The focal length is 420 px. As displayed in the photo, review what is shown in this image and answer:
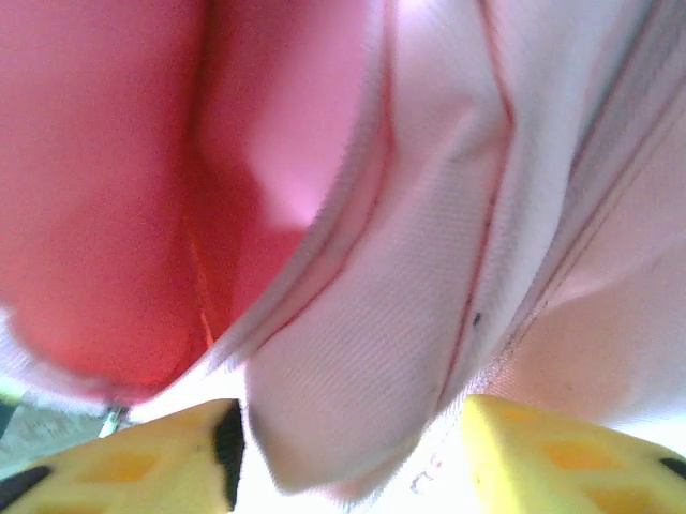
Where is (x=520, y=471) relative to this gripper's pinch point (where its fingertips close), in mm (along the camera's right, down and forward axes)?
(25, -3, -31)

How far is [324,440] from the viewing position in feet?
0.273

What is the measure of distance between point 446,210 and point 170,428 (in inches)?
2.55

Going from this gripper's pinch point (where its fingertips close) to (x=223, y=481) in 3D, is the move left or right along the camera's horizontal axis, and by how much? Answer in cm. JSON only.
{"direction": "left", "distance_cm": 2.4}

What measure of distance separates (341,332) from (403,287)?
0.049 ft

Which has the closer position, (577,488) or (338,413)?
(577,488)

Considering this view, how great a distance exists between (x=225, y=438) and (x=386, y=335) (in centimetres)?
3.7

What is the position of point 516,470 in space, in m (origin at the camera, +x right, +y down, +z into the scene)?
(0.026, 0.033, 0.063)

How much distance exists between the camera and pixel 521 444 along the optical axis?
0.067 m

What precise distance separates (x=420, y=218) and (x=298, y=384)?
40mm

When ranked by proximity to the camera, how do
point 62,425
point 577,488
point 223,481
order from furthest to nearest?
point 62,425 > point 223,481 > point 577,488

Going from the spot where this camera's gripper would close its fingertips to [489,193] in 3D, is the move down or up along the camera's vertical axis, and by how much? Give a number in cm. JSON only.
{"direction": "up", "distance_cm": 4.8}

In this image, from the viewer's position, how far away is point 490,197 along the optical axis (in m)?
0.079

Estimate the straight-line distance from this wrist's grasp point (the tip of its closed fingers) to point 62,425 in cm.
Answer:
72.3

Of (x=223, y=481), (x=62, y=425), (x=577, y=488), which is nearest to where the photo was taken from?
(x=577, y=488)

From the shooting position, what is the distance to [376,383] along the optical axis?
0.267 feet

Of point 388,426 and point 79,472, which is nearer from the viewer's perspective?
point 79,472

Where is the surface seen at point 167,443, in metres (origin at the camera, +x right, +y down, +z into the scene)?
(-0.030, 0.032, 0.071)

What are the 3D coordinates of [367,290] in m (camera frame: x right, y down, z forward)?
(0.004, 0.007, 0.081)

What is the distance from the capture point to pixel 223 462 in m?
0.079

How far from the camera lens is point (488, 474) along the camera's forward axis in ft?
0.247

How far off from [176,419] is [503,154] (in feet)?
0.261

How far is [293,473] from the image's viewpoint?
8.4 cm

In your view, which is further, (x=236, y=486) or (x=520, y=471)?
(x=236, y=486)

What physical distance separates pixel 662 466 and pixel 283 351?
0.212 ft

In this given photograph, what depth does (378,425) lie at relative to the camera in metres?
0.082

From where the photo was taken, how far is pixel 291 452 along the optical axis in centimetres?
8.5
